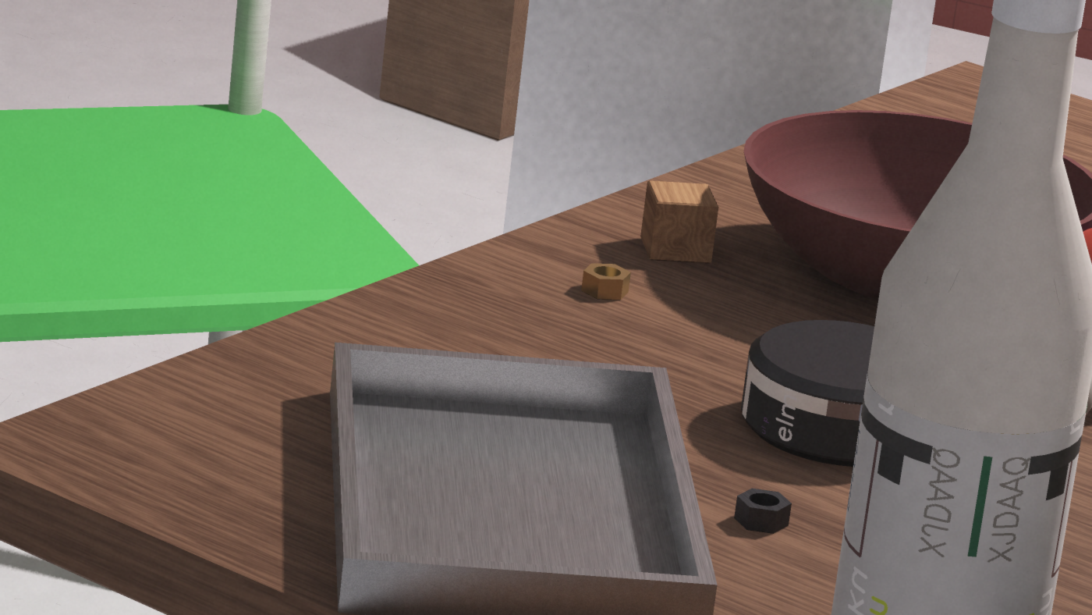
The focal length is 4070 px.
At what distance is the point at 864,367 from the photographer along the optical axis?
172.2cm

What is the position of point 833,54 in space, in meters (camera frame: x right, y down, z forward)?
(0.258, -0.228, 3.663)

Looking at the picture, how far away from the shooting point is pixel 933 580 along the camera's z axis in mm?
1389

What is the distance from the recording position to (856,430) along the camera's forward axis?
1.700m

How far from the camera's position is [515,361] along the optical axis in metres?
1.717

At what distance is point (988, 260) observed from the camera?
4.449 ft

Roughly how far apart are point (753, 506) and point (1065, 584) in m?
0.128

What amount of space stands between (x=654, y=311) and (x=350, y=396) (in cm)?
23.1

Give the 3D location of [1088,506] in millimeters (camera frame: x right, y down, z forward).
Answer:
(226, 83, 1699)

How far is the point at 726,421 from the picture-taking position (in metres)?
1.741

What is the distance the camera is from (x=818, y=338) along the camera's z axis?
1747mm

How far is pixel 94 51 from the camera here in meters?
4.943

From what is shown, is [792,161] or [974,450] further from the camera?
[792,161]

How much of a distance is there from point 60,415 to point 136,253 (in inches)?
55.38

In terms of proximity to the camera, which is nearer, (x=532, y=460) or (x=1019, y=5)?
(x=1019, y=5)

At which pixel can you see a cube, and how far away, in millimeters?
(679,222), 1906 millimeters

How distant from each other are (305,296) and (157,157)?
0.293m

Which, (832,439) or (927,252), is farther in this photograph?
(832,439)
